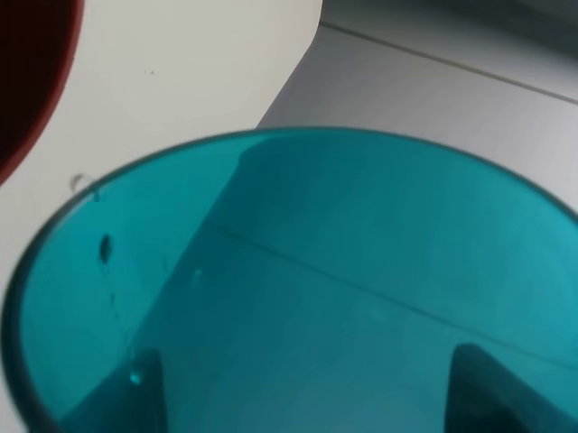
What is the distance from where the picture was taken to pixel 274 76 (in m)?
0.460

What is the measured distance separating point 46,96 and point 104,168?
184mm

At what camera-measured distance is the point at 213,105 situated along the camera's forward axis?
1.231 feet

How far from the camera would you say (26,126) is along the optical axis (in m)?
0.106

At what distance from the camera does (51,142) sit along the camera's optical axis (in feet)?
0.792

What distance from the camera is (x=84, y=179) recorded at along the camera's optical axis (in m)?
0.273

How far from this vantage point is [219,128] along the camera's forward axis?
1.301 feet

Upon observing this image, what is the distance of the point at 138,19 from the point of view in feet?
0.874

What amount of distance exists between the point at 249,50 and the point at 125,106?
0.143m

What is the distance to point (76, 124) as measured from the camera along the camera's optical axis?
0.252m

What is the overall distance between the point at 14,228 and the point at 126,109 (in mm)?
84

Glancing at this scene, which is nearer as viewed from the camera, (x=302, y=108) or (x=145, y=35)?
(x=145, y=35)

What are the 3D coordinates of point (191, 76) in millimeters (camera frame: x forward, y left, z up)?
(334, 60, 85)

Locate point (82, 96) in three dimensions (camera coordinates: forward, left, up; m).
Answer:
(0.249, 0.093, 0.054)

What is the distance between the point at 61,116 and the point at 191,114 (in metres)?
0.117

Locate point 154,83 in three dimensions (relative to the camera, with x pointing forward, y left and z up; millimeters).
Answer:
(300, 74, 73)

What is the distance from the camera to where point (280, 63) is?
0.464 m

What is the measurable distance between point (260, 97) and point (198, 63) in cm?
11.8

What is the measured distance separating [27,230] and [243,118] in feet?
0.714
